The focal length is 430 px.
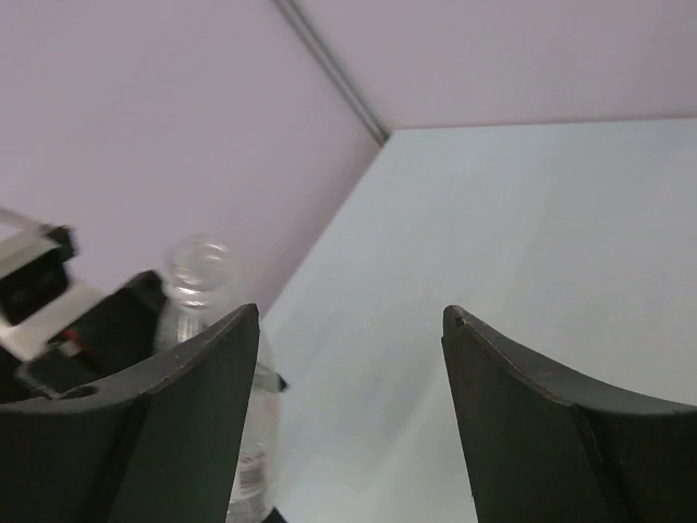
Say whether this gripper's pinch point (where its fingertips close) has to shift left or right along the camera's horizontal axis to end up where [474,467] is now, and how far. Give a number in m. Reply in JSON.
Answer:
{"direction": "right", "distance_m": 0.033}

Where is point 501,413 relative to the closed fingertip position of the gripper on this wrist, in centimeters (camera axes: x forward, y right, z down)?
(-5.9, 3.3, 1.5)

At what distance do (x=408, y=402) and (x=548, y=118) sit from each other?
49.7 centimetres

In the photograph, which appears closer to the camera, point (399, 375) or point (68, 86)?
point (399, 375)

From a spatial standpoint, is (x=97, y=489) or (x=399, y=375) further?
(x=399, y=375)

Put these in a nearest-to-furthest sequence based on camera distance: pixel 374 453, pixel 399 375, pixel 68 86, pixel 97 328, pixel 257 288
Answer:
pixel 97 328, pixel 374 453, pixel 399 375, pixel 68 86, pixel 257 288

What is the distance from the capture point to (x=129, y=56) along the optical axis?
0.655 m

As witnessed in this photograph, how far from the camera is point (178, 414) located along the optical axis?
82mm

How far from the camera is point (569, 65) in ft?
1.919

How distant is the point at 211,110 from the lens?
75.1 centimetres

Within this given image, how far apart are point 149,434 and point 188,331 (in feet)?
0.442

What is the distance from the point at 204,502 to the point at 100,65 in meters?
0.732

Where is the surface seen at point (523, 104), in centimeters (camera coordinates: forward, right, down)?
(68.5, 27.5, -25.9)

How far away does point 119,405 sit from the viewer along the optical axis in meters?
0.064

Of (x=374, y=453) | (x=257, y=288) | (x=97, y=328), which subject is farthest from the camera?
(x=257, y=288)

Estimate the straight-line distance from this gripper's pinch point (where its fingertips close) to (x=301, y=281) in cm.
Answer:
68.9

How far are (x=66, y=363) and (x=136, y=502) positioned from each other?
21.3 cm

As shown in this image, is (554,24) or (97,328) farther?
(554,24)

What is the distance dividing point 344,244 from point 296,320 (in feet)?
0.559

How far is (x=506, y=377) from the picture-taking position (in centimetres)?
8.7

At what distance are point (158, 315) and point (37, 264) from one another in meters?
0.076

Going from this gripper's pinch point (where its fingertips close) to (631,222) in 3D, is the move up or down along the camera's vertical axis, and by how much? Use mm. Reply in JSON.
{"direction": "up", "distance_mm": 66}

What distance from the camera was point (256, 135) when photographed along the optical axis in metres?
0.811

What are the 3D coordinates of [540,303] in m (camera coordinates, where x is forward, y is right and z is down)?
(0.514, 0.227, 0.048)

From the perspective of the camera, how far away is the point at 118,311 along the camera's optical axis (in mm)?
278

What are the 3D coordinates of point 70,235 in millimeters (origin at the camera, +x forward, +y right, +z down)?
(264, -178, -18)

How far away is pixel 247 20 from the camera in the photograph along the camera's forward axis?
2.477 ft
